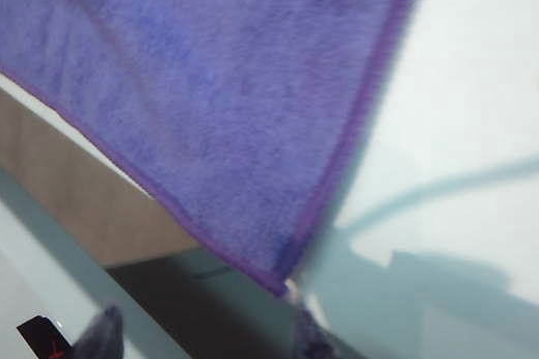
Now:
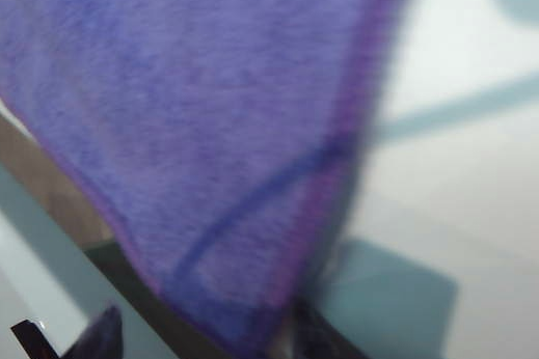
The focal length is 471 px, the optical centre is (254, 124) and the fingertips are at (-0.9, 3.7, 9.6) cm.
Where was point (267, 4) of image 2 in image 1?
[309, 43]
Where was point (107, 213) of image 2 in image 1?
[158, 194]
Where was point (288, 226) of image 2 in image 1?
[314, 183]
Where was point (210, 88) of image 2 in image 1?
[259, 98]
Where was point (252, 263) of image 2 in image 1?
[286, 210]
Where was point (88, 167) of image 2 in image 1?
[142, 162]
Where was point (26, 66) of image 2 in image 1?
[93, 85]
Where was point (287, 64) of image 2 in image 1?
[318, 81]
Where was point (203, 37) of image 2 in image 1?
[258, 63]
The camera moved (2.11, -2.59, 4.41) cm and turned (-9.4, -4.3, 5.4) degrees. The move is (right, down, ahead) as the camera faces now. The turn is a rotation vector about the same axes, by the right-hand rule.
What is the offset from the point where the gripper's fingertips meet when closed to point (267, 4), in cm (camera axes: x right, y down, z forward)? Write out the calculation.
Same point in image 1: (309, 43)
Lens distortion: small
Corrected for the turn = (309, 43) rotated by (9.4, 4.3, -5.4) degrees = (336, -48)
Parallax in x = 336 − 267 = 69 px
Pixels from centre = 336 − 254 = 82 px
Depth = (focal length × move right − pixels from centre × move ahead) ÷ parallax = (471 × 2.11 − 82 × 4.41) ÷ 69 = (993.81 − 361.62) ÷ 69 = 632.19 ÷ 69 = 9.2 cm
Right of the camera = (x − centre x) × depth ÷ focal length = (267 − 254) × 9.2 ÷ 471 = 0.3 cm
Down from the camera = (y − centre y) × depth ÷ focal length = (4 − 124) × 9.2 ÷ 471 = -2.3 cm
Offset = (right, down, depth) − fingertips = (0.3, -2.3, 9.2) − (-0.9, 3.7, 9.6) = (1.2, -6.0, -0.4) cm
Would the fingertips close on that exact spot? no
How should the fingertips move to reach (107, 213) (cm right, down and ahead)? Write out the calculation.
Same point in image 1: (158, 194)
Lens distortion: small
Corrected for the turn = (158, 194) rotated by (9.4, 4.3, -5.4) degrees = (198, 123)
Parallax in x = 198 − 107 = 91 px
Pixels from centre = 198 − 254 = -56 px
Depth = (focal length × move right − pixels from centre × move ahead) ÷ parallax = (471 × 2.11 − (-56) × 4.41) ÷ 91 = (993.81 − (-246.96)) ÷ 91 = 1240.77 ÷ 91 = 13.6 cm
Right of the camera = (x − centre x) × depth ÷ focal length = (107 − 254) × 13.6 ÷ 471 = -4.2 cm
Down from the camera = (y − centre y) × depth ÷ focal length = (213 − 124) × 13.6 ÷ 471 = 2.6 cm
Offset = (right, down, depth) − fingertips = (-4.2, 2.6, 13.6) − (-0.9, 3.7, 9.6) = (-3.3, -1.1, 4.0) cm
Would the fingertips close on that exact spot? no
